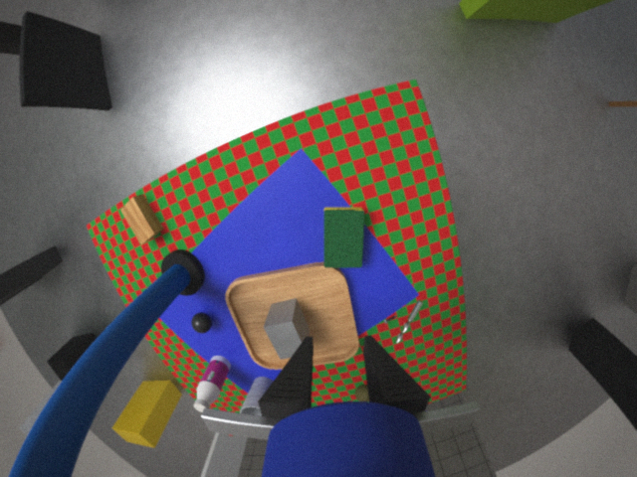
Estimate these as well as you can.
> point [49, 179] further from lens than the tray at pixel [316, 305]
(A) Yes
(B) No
A
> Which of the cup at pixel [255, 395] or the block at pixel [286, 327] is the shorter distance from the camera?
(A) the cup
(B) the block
B
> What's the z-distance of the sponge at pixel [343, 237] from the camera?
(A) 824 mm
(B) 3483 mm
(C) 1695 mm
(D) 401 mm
D
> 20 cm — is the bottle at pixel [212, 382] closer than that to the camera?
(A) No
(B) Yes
A
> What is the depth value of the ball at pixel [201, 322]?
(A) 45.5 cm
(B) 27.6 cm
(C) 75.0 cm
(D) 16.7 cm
A
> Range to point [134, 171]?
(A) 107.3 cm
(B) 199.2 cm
A
